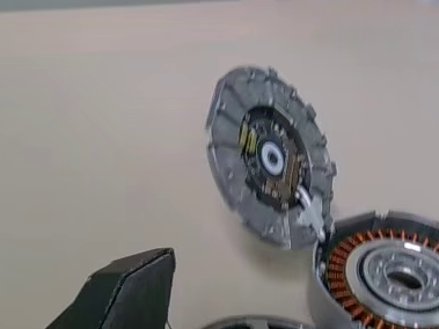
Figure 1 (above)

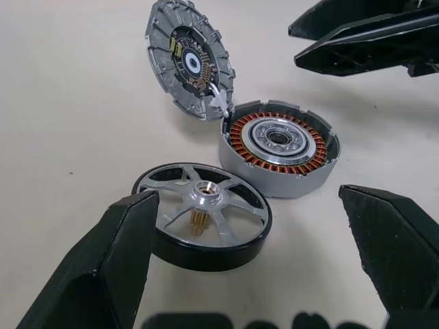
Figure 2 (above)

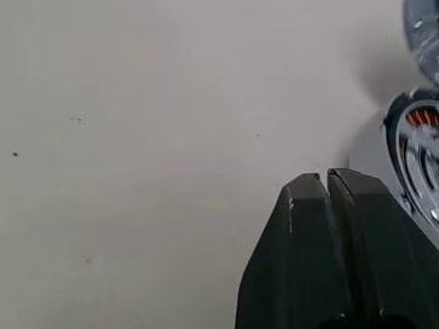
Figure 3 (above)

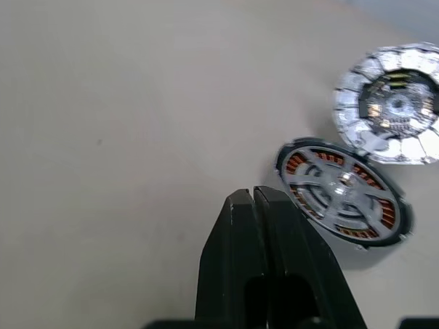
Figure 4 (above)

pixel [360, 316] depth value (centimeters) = 6
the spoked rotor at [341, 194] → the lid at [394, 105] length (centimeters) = 8
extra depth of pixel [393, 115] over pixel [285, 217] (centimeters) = 12
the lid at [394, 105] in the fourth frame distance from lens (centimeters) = 20
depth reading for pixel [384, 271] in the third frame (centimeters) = 6
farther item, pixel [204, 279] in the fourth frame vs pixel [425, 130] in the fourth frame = pixel [425, 130] in the fourth frame
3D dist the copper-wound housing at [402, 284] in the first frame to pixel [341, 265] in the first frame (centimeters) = 3
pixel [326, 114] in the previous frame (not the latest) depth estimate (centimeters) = 23
